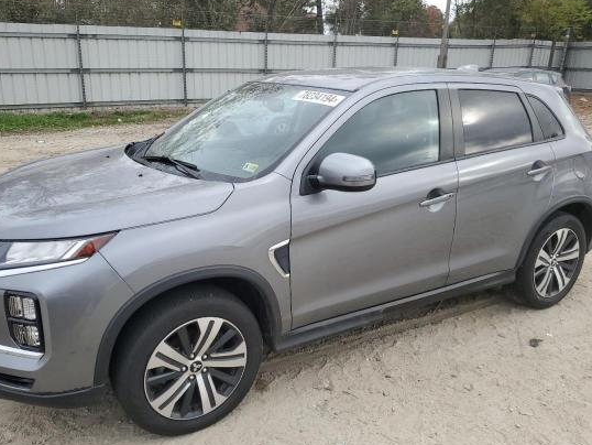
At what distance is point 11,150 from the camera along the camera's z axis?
10.9m

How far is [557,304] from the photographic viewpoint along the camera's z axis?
445 centimetres

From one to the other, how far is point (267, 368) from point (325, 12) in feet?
113

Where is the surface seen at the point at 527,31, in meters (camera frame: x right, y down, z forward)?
(11.24, -9.27, 28.49)

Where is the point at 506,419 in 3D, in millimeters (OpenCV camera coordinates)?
(1111, 1037, 3062)

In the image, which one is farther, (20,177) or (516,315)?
(516,315)

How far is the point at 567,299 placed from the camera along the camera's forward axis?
456cm

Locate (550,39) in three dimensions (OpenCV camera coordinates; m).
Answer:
(11.66, -8.39, 26.90)

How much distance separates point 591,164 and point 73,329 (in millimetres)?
3690

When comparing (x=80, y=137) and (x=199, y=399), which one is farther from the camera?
(x=80, y=137)

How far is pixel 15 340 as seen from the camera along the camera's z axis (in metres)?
2.37

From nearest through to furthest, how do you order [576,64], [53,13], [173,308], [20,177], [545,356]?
[173,308] < [20,177] < [545,356] < [53,13] < [576,64]

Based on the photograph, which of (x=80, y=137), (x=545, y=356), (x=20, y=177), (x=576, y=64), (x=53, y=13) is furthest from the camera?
(x=576, y=64)

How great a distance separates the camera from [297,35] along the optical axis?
18.8m

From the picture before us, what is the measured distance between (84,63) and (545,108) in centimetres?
1424

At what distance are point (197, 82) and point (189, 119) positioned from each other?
47.1 ft

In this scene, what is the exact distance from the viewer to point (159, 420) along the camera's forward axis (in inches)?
107

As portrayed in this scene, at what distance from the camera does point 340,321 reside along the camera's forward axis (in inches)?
126

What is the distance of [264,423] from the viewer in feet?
9.73

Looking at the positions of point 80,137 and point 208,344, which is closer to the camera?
point 208,344

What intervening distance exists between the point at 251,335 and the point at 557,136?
2665 mm

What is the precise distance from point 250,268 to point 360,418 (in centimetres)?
103

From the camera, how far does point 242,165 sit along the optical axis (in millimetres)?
3049
